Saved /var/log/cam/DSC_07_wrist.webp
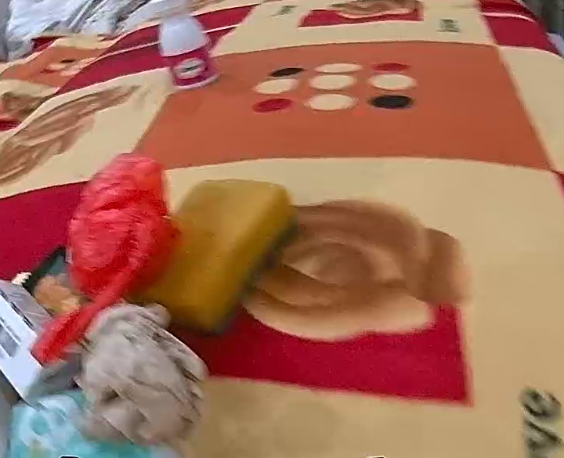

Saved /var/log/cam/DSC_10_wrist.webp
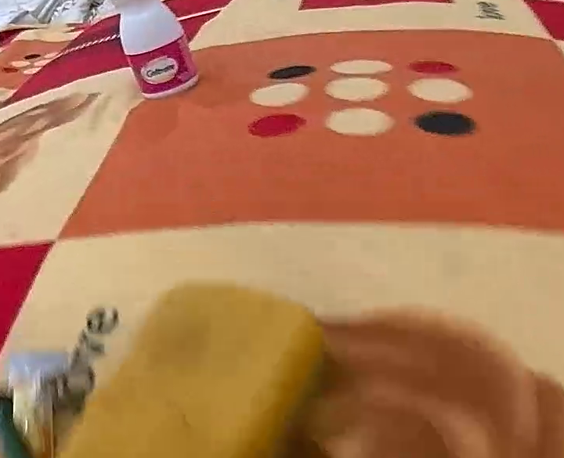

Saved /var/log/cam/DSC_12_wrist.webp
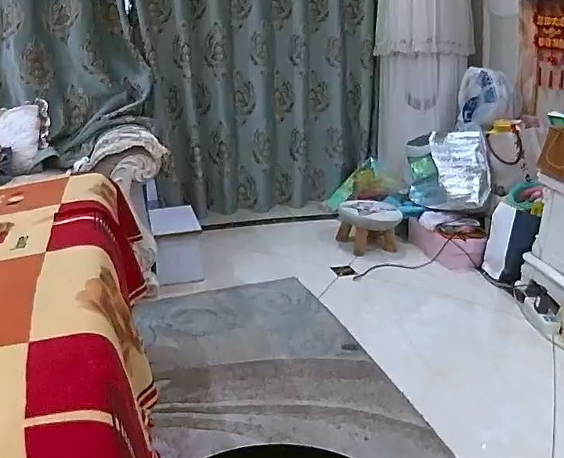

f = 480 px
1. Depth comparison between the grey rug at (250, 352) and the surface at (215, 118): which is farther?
The surface at (215, 118).
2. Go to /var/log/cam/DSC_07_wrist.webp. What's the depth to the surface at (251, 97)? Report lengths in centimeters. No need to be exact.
43 cm.
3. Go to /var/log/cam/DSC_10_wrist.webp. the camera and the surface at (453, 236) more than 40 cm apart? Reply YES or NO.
NO.
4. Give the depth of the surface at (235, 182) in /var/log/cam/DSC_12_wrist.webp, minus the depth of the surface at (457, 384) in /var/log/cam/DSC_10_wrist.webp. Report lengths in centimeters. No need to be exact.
212 cm.
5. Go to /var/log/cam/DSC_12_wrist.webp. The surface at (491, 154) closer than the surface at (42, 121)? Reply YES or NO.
NO.
